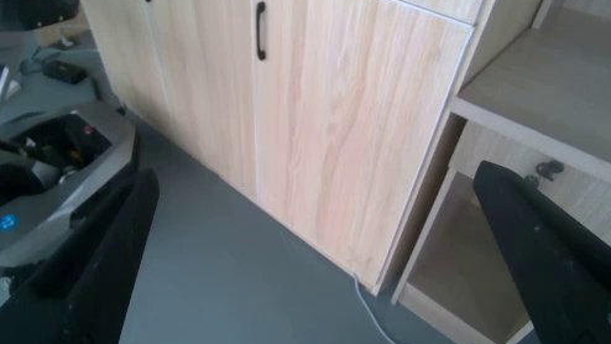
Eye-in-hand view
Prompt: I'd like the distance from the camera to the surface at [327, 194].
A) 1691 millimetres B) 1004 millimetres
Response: B

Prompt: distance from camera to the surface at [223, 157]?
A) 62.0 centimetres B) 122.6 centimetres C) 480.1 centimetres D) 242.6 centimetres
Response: B

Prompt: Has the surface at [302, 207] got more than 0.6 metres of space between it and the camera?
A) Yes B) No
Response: A

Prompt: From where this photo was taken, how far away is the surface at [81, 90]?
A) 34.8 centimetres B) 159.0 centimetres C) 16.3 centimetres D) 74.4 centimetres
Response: B

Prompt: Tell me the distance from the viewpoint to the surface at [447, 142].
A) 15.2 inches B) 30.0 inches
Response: B

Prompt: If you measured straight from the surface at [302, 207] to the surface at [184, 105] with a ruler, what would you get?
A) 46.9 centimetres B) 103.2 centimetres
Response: A

